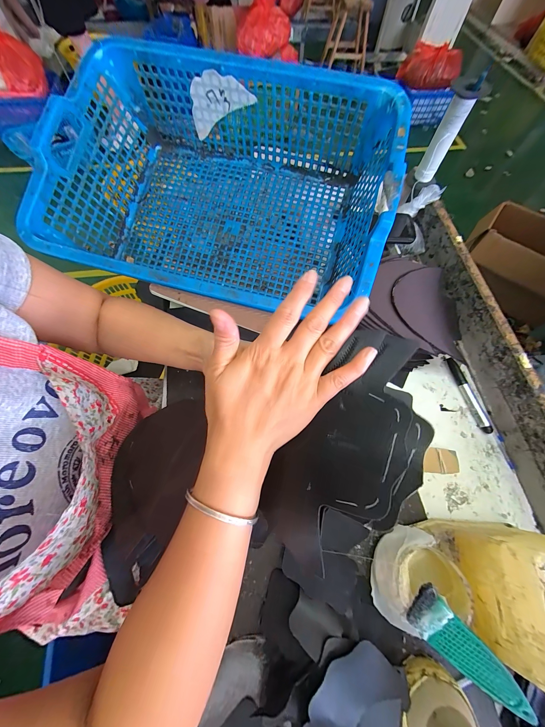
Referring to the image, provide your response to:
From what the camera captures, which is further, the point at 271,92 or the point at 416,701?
the point at 271,92

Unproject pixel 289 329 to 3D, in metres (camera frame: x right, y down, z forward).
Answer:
(0.013, -0.026, 0.185)

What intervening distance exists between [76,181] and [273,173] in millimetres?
338

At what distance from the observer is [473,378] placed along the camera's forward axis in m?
0.421

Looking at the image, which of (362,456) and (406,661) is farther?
(406,661)

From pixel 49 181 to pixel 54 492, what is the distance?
42.8cm

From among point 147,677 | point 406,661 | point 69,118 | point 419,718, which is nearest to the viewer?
point 147,677

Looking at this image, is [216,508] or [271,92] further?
[271,92]

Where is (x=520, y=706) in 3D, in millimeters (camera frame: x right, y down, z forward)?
(229, 315, 221)

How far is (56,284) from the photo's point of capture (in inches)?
10.34

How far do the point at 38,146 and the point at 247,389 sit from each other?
1.534 feet

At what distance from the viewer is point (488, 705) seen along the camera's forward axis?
0.856 feet

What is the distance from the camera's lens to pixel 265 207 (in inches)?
18.01

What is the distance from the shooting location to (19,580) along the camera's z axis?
6.61 inches

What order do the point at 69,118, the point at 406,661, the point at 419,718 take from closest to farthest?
the point at 419,718
the point at 406,661
the point at 69,118

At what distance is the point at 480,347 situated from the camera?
404mm

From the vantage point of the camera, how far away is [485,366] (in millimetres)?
400

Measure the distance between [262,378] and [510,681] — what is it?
366 mm

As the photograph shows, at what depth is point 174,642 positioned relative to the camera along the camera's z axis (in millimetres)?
151

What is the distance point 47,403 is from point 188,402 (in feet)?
0.509

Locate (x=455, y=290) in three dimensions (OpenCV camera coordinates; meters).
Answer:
(0.342, -0.135, 0.448)

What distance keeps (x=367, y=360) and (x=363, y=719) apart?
0.342 meters

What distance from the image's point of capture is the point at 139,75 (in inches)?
15.66
